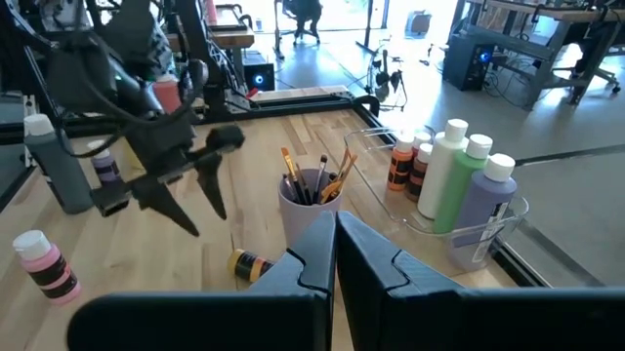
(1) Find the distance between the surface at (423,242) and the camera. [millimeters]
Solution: 478 mm
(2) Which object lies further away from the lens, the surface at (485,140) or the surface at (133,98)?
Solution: The surface at (485,140)
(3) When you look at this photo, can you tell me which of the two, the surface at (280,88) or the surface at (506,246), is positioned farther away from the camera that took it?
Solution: The surface at (280,88)
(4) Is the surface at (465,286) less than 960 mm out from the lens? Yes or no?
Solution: Yes
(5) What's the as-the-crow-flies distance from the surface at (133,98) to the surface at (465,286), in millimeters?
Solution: 461 mm
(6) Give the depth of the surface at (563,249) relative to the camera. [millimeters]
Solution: 1531 mm
